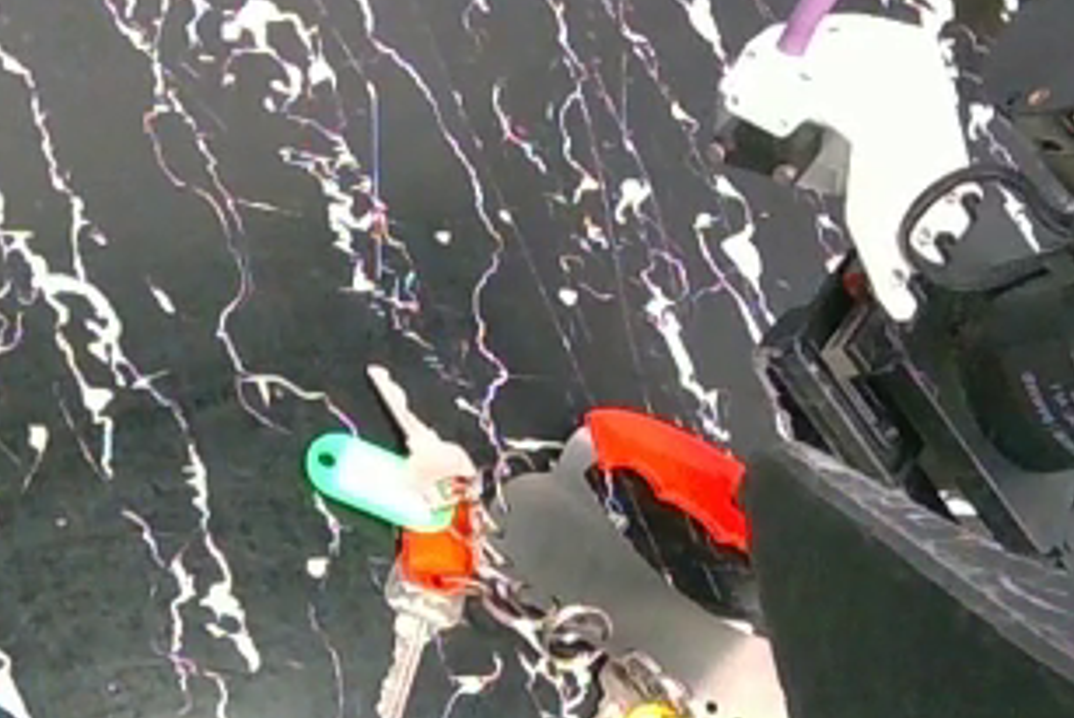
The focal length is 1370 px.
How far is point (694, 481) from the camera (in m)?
0.44
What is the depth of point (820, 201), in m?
0.54
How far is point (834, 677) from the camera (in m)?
0.12
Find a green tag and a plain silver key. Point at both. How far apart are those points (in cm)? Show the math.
Green tag: at (348, 467), depth ≈ 41.9 cm
Plain silver key: at (425, 614), depth ≈ 41.3 cm
Difference across the image ≈ 5.0 cm
Depth difference = 41.9 - 41.3 = 0.6 cm
Distance = sqrt(difference across the image^2 + depth difference^2) = sqrt(5.0^2 + 0.6^2) = 5.0 cm
